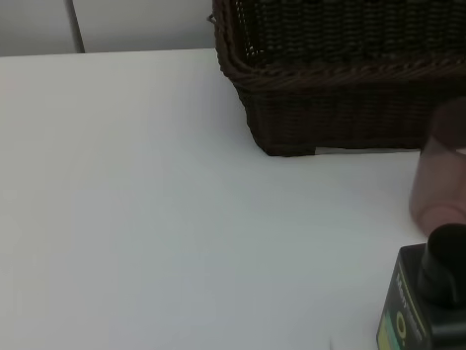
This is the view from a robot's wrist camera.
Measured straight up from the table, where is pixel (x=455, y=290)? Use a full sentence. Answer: Pixel (x=455, y=290) is 0.120 metres above the table.
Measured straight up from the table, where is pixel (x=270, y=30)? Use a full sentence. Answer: Measured up from the table, pixel (x=270, y=30) is at 0.032 metres.
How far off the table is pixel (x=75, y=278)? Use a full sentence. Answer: Relative to the table, the height of pixel (x=75, y=278) is 0.000 metres.
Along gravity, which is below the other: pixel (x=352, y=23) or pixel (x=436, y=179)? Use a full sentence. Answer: The one that's lower is pixel (x=352, y=23).
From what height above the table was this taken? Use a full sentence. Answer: The lens's height over the table is 0.371 metres.
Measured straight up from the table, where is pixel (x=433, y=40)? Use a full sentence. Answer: Pixel (x=433, y=40) is 0.017 metres above the table.
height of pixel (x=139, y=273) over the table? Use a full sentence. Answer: Relative to the table, the height of pixel (x=139, y=273) is 0.000 metres.
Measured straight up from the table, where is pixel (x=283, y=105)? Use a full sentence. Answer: Relative to the table, the height of pixel (x=283, y=105) is 0.068 metres.
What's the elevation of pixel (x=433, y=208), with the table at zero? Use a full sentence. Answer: Relative to the table, the height of pixel (x=433, y=208) is 0.031 metres.
